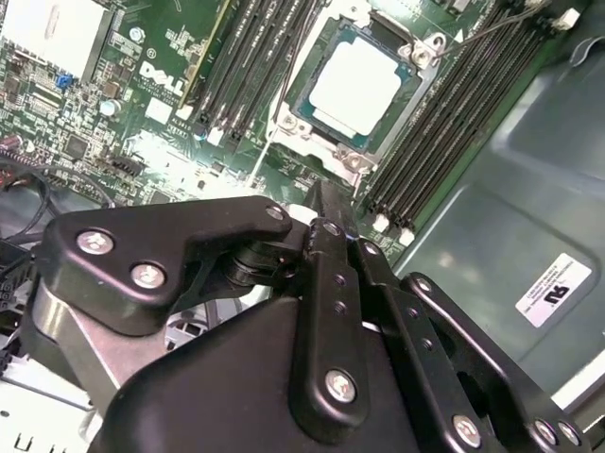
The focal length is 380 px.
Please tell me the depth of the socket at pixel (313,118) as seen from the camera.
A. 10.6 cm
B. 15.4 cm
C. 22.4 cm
C
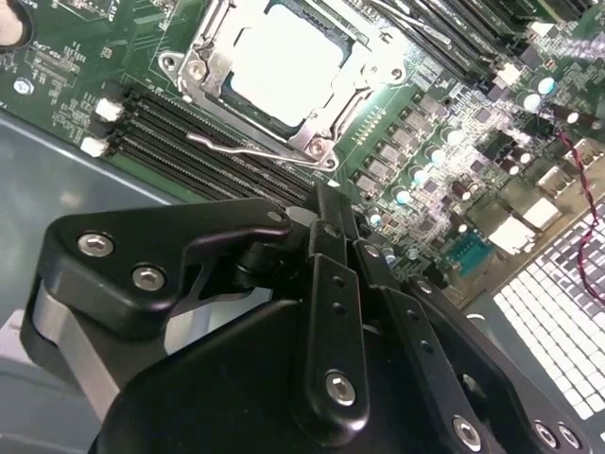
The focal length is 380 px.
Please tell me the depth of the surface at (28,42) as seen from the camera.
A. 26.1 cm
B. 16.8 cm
B
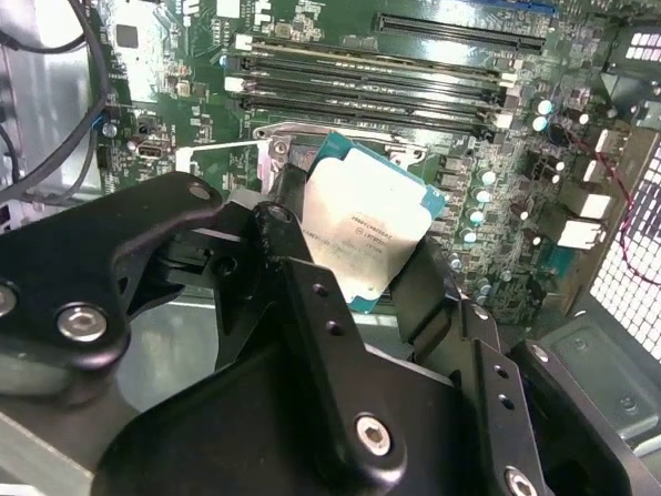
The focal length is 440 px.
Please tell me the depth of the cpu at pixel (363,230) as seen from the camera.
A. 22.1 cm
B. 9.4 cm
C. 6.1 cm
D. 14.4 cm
D
